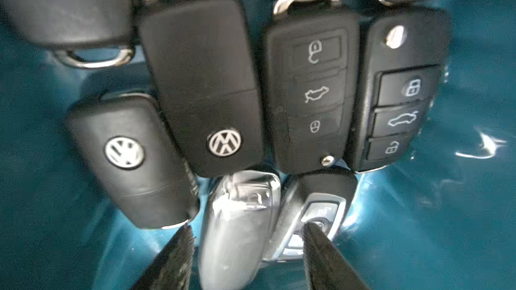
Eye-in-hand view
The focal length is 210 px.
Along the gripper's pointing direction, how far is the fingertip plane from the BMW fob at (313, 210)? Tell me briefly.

0.007 m ahead.

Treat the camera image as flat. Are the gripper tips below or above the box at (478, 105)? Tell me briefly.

The gripper tips appear below the box at (478, 105) in the camera image.

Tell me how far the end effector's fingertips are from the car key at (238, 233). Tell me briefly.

Looks like 0.007 m.

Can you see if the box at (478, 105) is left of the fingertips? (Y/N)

N

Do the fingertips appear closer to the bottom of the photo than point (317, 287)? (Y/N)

N.

